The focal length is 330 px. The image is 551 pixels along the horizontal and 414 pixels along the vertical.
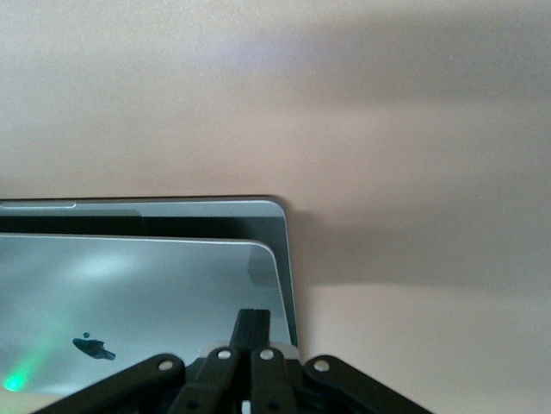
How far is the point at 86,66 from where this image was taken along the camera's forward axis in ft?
0.54

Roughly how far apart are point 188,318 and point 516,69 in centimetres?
22.3

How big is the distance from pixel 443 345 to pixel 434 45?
0.18 m

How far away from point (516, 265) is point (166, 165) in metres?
0.20

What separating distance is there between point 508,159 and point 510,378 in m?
0.16

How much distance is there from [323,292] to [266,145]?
102 millimetres

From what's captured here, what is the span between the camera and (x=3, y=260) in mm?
217

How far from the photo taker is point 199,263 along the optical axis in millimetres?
193

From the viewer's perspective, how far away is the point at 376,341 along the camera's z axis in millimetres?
227

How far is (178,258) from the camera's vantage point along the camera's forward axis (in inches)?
7.58

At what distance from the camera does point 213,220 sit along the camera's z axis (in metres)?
0.19

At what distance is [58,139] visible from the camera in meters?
0.19

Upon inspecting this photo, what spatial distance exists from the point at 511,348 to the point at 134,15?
28.6 centimetres

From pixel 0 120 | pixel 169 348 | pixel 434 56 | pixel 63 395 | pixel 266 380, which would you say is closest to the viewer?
pixel 266 380

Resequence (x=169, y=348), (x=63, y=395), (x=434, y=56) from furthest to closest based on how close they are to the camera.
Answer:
(x=63, y=395), (x=169, y=348), (x=434, y=56)

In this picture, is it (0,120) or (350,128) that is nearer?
(350,128)

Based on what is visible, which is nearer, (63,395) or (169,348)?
(169,348)

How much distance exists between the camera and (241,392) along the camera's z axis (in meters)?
0.12

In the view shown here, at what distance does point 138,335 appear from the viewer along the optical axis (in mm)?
241

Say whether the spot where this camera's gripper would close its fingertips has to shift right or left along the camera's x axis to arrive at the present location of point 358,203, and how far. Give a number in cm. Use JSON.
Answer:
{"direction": "right", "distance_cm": 5.4}

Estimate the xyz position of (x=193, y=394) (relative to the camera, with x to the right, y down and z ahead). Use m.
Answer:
(-0.023, 0.050, 0.090)

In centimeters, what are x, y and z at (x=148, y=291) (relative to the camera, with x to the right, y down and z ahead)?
(-8.3, 5.3, 21.3)

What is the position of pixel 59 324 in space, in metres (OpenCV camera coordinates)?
(-0.165, 0.088, 0.250)

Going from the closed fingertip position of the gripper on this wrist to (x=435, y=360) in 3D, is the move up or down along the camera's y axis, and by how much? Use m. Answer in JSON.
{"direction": "down", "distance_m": 0.045}

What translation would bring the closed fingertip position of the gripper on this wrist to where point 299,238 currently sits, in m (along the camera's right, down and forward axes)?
(0.023, -0.042, 0.030)

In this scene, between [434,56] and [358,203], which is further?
[358,203]

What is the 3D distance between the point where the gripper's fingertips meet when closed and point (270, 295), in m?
0.04
